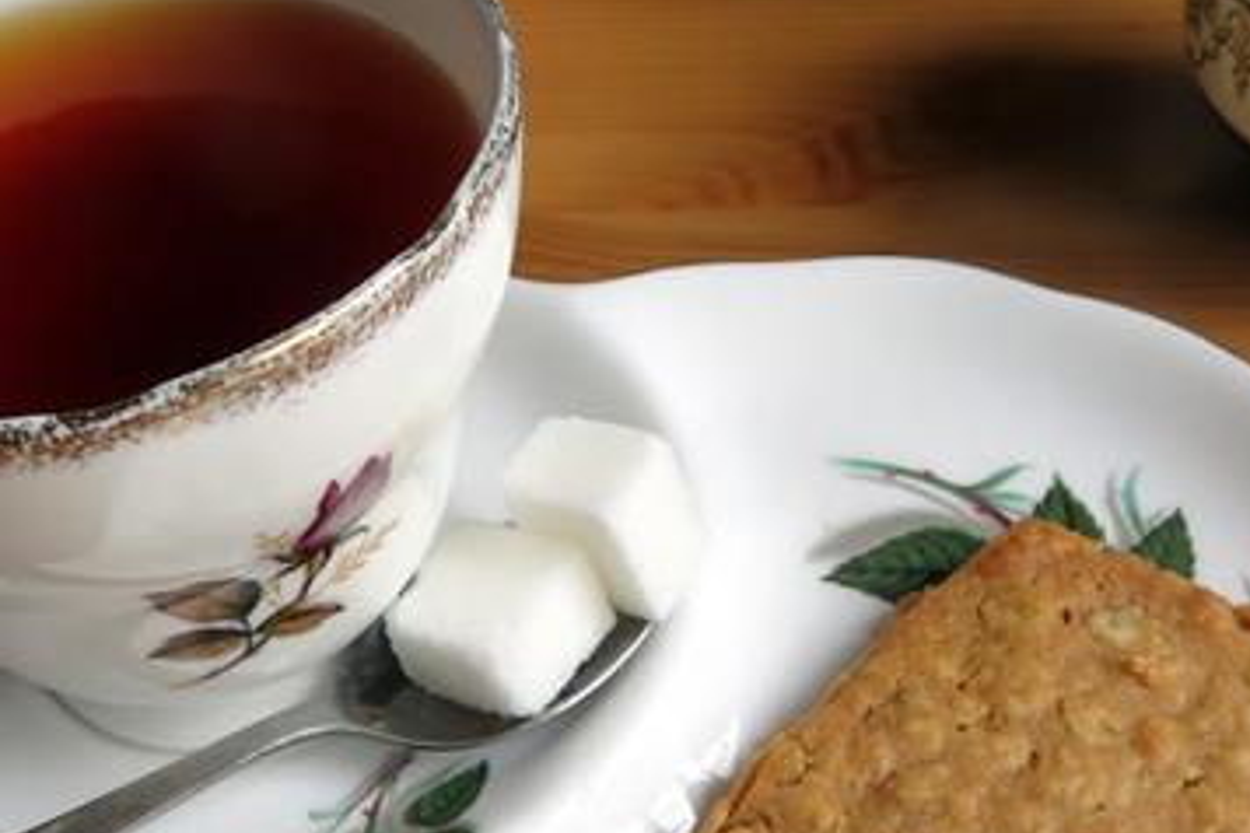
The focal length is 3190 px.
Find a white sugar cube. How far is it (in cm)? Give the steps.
Location: (498, 617)
Opposite edges: (386, 635), (607, 600)
Size in pixels = sqrt((607 - 386)^2 + (635 - 600)^2) = 224 px
Actual size: about 2.1 cm
Distance = focal length * actual size / size in pixels = 3190 * 2.1 / 224 = 29.9 cm
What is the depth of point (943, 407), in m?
0.334
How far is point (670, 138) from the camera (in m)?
0.394
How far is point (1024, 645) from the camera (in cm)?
30.3
